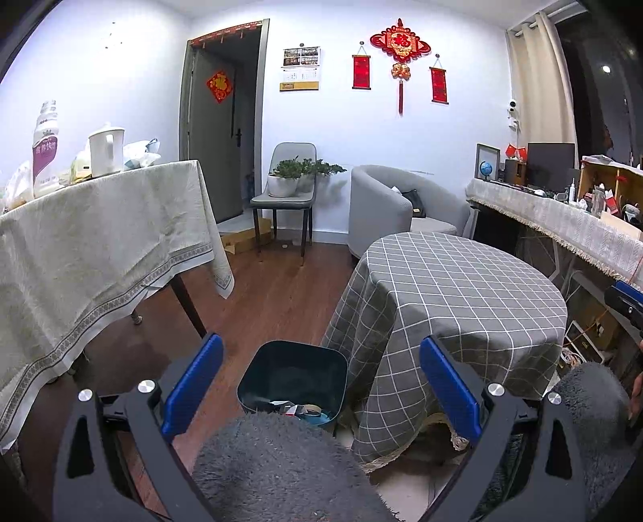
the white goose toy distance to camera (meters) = White goose toy not found
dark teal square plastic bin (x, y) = [293, 380]
